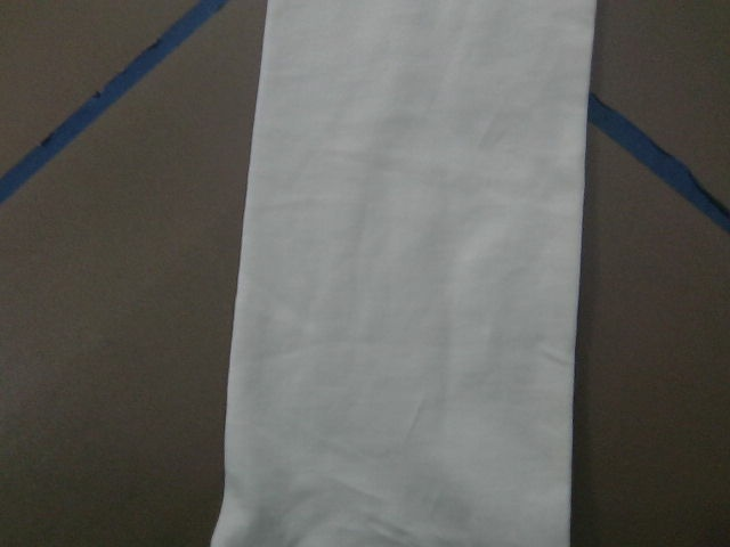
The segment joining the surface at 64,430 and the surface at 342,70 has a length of 17.7cm.
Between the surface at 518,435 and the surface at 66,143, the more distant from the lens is the surface at 66,143.
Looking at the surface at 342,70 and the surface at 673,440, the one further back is the surface at 342,70.
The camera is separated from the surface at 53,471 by 19.8cm.
